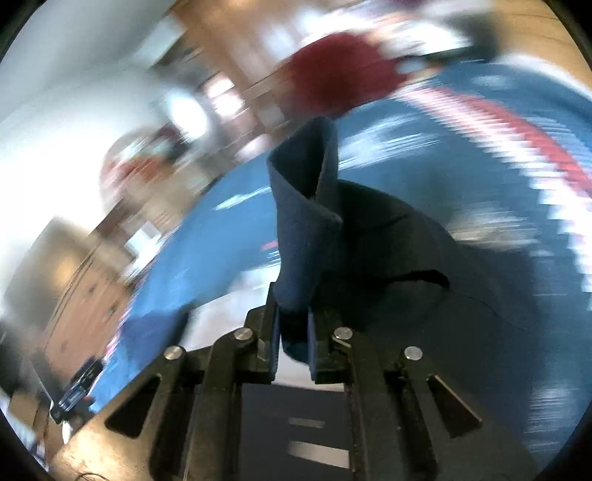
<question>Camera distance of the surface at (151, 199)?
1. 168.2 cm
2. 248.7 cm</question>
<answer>1. 168.2 cm</answer>
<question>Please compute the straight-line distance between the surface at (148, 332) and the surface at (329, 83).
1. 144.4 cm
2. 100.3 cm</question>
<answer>1. 144.4 cm</answer>
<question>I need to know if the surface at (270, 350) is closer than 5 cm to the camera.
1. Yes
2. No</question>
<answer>2. No</answer>
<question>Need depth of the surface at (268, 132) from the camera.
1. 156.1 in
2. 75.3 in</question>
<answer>2. 75.3 in</answer>
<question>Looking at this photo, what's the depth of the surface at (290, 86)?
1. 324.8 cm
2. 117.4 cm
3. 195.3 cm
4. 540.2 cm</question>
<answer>2. 117.4 cm</answer>
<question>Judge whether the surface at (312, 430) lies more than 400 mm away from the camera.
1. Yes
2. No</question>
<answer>2. No</answer>
